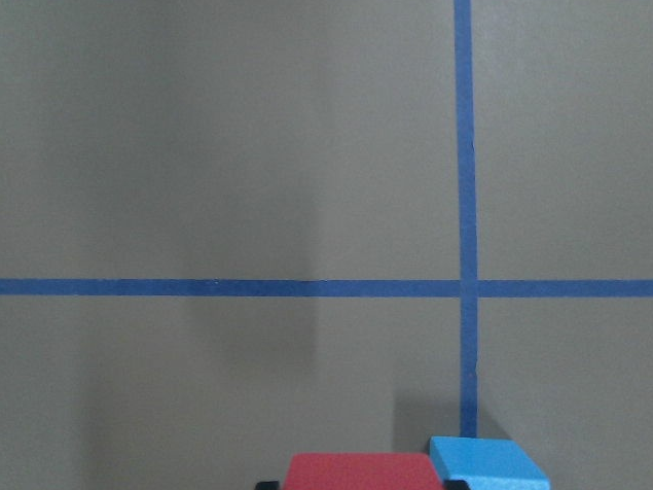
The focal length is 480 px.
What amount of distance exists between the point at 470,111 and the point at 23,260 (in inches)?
11.05

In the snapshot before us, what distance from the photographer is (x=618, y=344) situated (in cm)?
27.3

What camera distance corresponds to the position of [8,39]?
11.39 inches

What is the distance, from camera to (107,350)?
285mm

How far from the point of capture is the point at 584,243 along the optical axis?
0.274 metres

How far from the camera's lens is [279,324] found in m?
0.281

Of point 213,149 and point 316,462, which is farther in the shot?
point 213,149

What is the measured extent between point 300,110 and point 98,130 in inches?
4.81

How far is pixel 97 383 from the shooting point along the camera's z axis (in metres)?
0.285

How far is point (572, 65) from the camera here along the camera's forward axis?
10.89 inches

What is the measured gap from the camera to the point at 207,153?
28.4 cm

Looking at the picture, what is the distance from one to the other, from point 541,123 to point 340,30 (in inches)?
5.07

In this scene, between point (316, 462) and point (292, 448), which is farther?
point (292, 448)

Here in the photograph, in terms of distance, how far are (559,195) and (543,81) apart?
0.067m

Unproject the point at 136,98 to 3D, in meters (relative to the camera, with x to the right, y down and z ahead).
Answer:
(-0.114, -0.088, 0.285)

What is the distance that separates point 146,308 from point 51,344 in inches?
2.44

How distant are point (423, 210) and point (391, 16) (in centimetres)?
11.6

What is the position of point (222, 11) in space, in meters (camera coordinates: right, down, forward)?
(-0.062, -0.139, 0.284)

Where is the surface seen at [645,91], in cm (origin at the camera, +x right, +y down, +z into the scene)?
(18.4, -8.9, 27.5)

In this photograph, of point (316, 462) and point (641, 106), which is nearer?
point (316, 462)

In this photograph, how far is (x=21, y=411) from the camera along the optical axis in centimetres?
28.6
